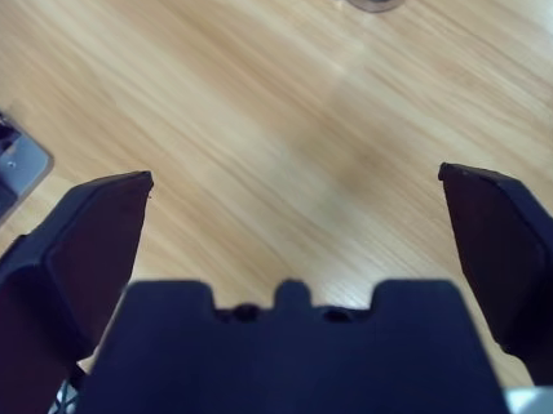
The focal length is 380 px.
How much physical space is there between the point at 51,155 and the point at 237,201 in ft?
0.572

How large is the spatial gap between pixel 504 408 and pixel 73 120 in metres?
0.388

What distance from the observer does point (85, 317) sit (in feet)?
0.300

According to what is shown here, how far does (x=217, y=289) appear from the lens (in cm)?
32.3

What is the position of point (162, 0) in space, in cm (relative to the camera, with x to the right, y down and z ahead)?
(-10.8, -19.6, 36.3)

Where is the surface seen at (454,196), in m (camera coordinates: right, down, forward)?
(0.055, -0.003, 0.116)

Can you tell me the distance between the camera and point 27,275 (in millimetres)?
77

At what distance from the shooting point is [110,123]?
351 millimetres

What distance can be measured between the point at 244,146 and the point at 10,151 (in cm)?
20.6

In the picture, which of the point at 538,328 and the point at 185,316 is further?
the point at 538,328

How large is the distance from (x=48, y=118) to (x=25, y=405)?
1.122ft

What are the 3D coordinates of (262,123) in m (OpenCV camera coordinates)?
(-0.012, -0.074, 0.338)

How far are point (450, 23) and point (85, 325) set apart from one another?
37.0cm

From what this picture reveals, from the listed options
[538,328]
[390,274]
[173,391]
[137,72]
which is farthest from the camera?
[137,72]

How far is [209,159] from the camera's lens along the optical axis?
338 millimetres

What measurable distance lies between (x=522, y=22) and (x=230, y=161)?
0.289 metres

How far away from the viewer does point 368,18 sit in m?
0.342

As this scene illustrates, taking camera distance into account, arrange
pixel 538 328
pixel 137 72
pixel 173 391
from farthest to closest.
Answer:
pixel 137 72 → pixel 538 328 → pixel 173 391

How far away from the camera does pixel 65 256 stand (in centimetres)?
8.4

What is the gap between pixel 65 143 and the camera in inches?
13.85

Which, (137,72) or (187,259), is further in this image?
(137,72)

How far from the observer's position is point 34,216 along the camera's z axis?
0.343 metres

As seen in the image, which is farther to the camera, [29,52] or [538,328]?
[29,52]
